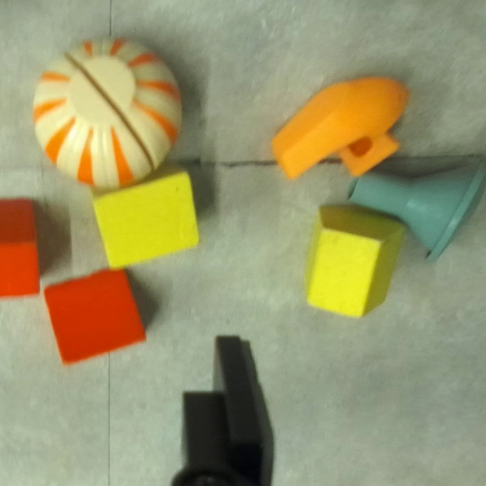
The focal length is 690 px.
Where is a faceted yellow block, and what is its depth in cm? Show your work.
Position in the image: (351, 261)
Endpoints: (337, 313), (365, 208)
Apparent span = √((365 - 337)² + (313 - 208)²) = 109 px
Real span ≈ 5.1 cm
Distance from the camera = focal length × real span / apparent span = 690 × 5.1 / 109 = 32.3 cm
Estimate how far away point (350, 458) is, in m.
0.44
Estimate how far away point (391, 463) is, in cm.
44.8
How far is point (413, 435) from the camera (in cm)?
43.7
